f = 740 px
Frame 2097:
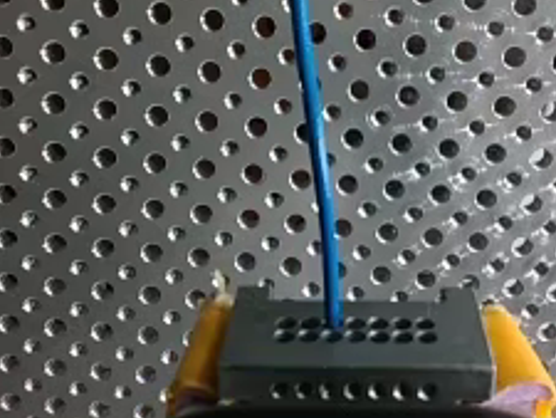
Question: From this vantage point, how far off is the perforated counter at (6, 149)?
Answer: 12.6 in

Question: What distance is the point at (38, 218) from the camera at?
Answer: 12.8 in

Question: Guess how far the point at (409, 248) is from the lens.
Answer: 12.7 in

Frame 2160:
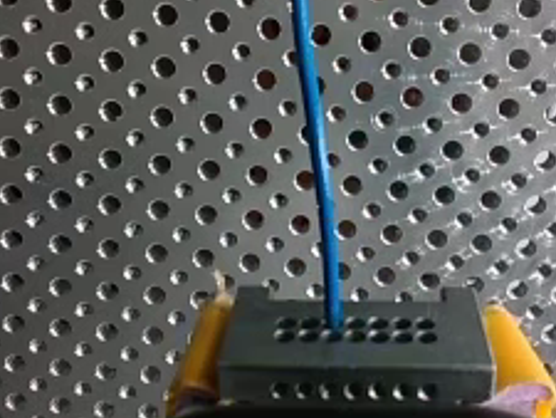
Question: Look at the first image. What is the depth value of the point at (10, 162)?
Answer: 12.5 in

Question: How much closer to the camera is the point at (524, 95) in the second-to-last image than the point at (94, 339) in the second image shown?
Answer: 1.8 in

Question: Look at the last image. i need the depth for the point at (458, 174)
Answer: 12.2 in

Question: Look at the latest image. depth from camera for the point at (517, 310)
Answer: 13.0 in

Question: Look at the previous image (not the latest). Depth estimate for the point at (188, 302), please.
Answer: 13.2 in

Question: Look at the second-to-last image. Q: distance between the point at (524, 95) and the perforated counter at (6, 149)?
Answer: 8.5 in

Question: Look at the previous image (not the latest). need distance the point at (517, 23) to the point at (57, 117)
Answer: 7.4 in

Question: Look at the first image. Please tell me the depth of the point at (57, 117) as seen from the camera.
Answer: 12.2 in

